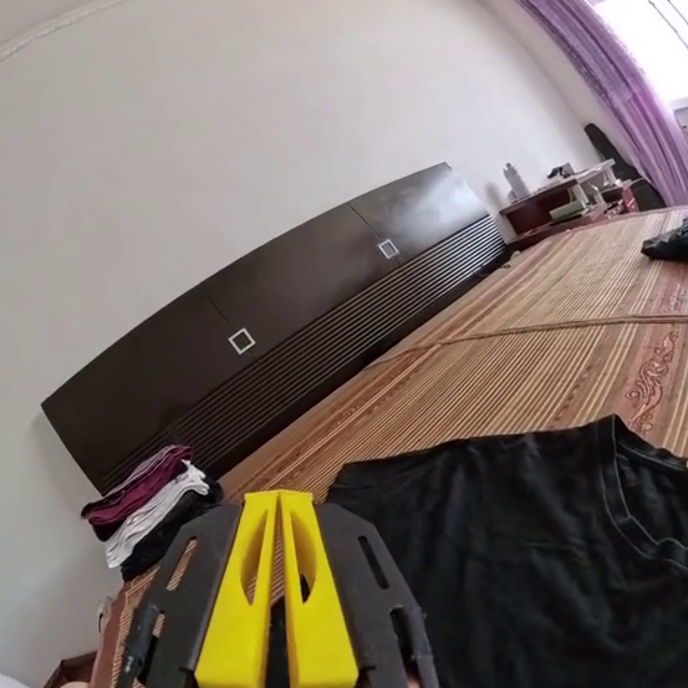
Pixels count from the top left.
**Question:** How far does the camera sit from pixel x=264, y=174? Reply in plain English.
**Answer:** 5.4 ft or so.

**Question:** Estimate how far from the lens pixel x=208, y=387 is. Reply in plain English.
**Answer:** Looks like 4.4 ft.

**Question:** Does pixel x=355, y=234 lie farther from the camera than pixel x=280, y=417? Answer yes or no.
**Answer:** yes

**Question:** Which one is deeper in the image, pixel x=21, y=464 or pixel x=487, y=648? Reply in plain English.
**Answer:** I'd go with pixel x=21, y=464.

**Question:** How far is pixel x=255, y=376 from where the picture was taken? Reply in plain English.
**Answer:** Estimated at 4.6 ft.

